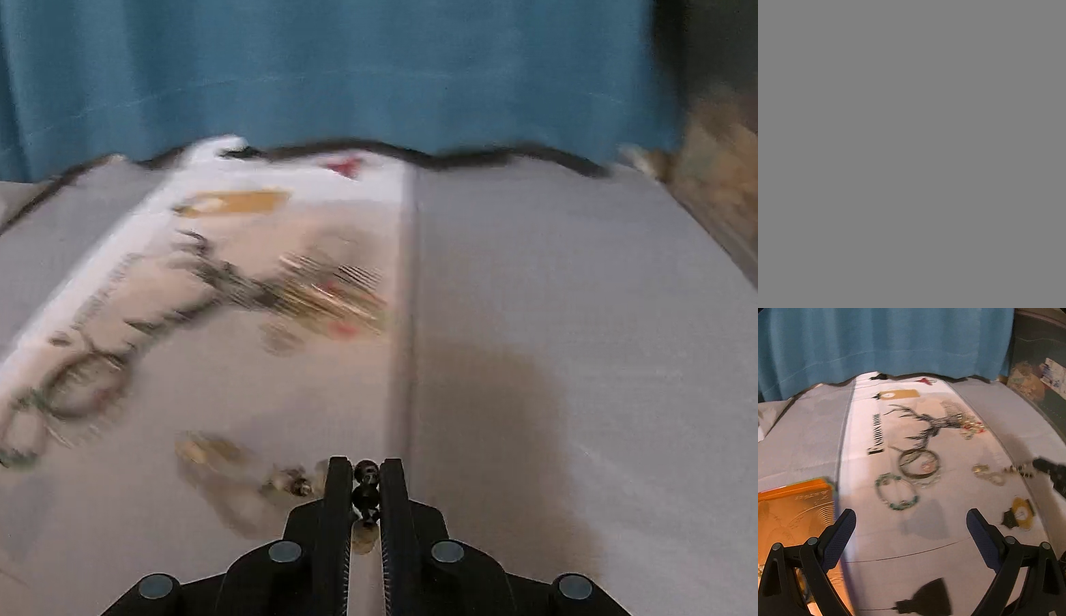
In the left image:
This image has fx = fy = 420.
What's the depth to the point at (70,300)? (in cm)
Its depth is about 29.4 cm.
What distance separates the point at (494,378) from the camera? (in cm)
Maybe 22.2 cm.
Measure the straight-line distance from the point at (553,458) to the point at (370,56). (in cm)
roughly 42.3 cm
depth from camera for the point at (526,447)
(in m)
0.186 m, roughly.
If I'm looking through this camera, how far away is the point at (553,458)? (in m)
Close to 0.181 m.
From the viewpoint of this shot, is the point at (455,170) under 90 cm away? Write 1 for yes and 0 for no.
1
